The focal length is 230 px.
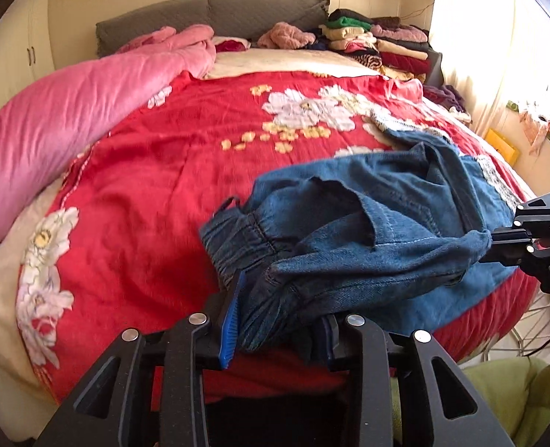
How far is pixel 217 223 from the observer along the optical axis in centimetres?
13.5

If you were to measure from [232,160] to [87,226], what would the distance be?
18.7 centimetres

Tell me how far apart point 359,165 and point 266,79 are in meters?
0.422

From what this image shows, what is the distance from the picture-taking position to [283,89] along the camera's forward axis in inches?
15.40

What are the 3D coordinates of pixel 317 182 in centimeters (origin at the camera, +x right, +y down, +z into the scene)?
(2.8, -2.7, 14.5)

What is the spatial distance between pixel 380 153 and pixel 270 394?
9.86 inches

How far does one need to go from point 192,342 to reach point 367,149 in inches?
12.09

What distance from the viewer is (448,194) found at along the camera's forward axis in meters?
0.185

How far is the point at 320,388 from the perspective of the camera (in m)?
0.127

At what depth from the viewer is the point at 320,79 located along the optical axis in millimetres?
499

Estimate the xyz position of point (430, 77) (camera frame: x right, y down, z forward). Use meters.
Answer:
(1.326, -1.242, 1.287)

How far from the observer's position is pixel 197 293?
14.9 centimetres

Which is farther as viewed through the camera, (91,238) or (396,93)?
(396,93)

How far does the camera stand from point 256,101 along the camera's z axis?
0.358 meters

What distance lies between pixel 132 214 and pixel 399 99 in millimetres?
688

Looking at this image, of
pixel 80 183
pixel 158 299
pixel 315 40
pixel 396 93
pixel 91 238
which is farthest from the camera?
pixel 315 40

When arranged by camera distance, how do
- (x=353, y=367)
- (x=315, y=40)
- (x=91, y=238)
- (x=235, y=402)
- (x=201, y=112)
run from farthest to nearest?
(x=315, y=40), (x=201, y=112), (x=91, y=238), (x=235, y=402), (x=353, y=367)

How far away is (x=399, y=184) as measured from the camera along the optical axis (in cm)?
19.4

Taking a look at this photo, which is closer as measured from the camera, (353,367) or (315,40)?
(353,367)

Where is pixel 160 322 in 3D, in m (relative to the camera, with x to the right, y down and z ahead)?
(-0.079, 0.068, 0.132)

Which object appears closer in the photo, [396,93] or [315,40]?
[396,93]

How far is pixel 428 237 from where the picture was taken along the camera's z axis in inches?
4.23

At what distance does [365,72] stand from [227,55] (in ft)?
2.802
